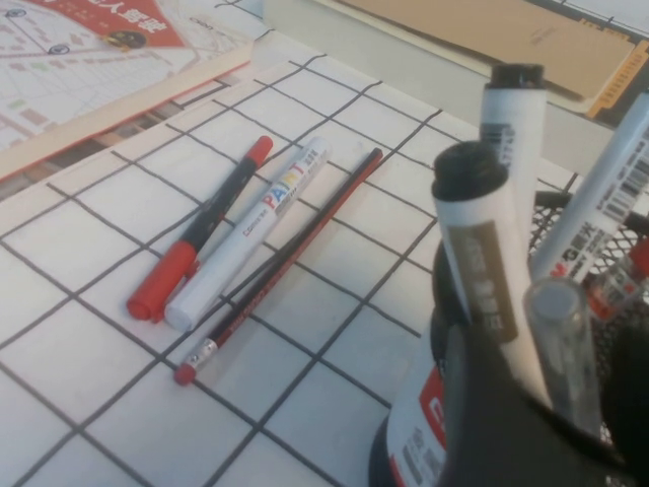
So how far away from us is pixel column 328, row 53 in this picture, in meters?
0.443 m
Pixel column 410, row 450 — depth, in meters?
0.174 m
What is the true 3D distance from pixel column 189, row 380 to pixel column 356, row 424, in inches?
2.5 in
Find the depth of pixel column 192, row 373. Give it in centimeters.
22.9 cm
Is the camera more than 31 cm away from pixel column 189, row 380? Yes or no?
no
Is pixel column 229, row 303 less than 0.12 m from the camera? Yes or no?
no
